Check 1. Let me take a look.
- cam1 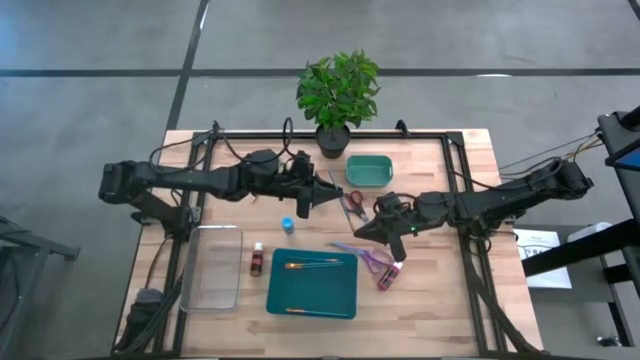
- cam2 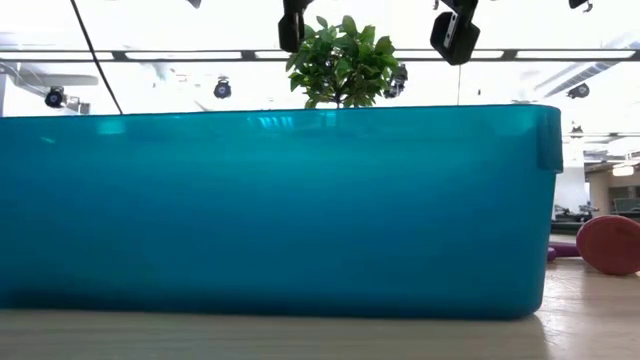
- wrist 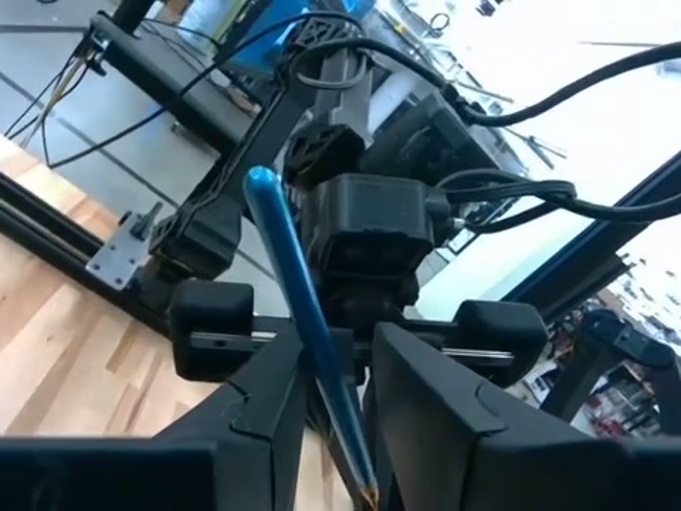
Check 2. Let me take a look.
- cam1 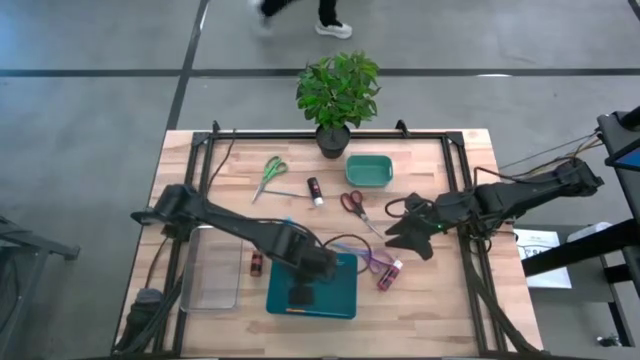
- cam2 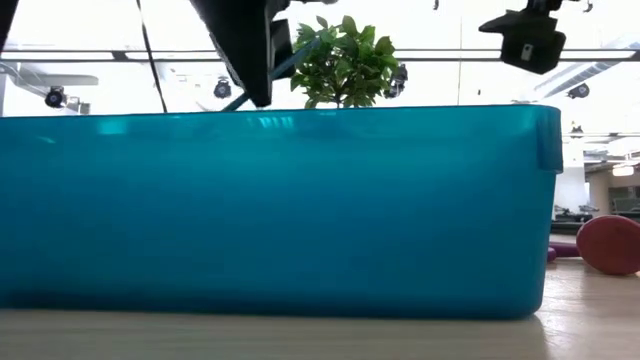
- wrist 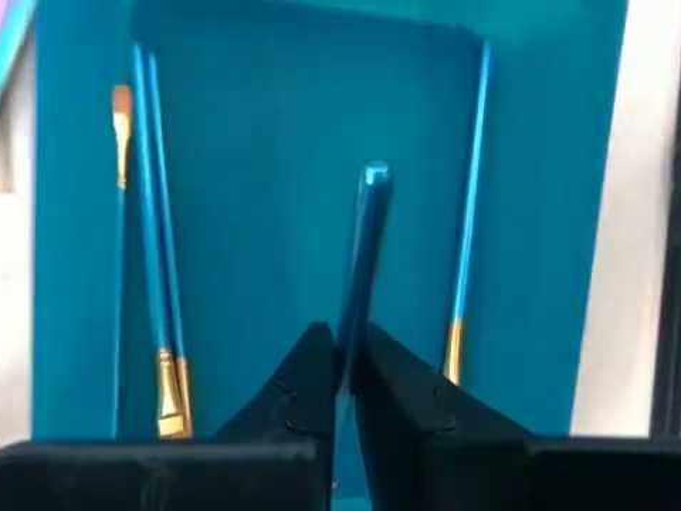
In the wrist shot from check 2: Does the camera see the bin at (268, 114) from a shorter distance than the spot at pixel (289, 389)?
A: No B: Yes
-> A
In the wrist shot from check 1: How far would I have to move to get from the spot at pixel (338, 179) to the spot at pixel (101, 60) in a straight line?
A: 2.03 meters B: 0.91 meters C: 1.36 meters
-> B
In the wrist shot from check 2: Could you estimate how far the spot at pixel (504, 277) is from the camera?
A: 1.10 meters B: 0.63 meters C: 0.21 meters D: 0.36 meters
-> C
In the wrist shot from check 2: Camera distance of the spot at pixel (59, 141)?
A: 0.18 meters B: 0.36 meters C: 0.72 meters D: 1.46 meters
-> A
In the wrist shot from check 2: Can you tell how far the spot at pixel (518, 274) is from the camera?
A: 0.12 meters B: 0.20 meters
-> B
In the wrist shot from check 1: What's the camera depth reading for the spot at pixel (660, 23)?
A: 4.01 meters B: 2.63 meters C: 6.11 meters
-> A
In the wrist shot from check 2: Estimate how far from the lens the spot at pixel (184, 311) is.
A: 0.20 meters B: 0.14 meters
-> A
